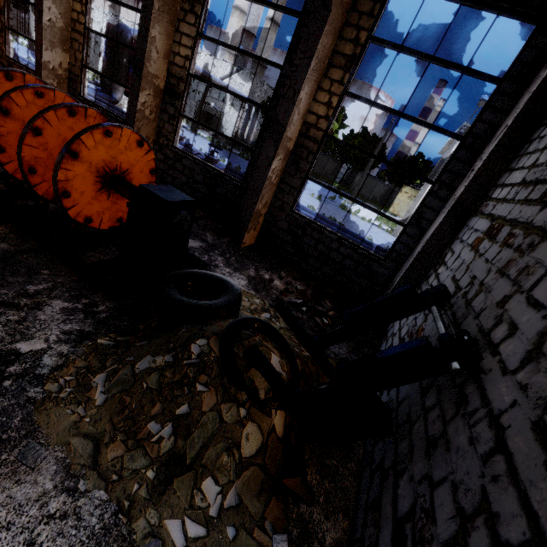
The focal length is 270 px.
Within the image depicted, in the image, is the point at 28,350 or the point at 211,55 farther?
the point at 211,55

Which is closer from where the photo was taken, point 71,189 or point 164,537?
point 164,537

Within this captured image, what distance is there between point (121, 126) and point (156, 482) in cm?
508

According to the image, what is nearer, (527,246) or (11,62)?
(527,246)

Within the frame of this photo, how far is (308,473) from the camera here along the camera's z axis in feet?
10.3

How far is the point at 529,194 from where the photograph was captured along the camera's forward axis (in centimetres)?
343

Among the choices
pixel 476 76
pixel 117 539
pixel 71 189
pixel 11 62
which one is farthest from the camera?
pixel 11 62

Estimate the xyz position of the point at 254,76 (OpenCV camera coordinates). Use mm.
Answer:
(-2183, -22363, 31047)

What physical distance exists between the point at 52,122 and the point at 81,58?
742 cm

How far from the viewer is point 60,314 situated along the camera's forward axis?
3641mm

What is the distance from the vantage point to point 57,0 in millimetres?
8555

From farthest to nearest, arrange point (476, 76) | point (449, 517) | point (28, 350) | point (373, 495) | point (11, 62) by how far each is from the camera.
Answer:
point (11, 62) → point (476, 76) → point (28, 350) → point (373, 495) → point (449, 517)

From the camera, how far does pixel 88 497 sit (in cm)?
226

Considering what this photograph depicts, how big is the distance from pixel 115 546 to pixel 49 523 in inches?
20.8

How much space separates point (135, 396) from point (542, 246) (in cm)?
427

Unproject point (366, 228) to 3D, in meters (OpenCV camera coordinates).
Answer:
(7.19, -3.48, 21.22)

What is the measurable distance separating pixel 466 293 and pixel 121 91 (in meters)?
22.5

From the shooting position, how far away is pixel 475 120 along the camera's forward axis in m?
5.53

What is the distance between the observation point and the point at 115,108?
48.1 ft

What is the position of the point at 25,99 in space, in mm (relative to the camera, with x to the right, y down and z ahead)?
(-4326, -3031, 4766)

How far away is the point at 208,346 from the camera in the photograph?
332cm

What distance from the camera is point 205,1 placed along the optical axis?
7.13m

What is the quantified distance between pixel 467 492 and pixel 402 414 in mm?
1476
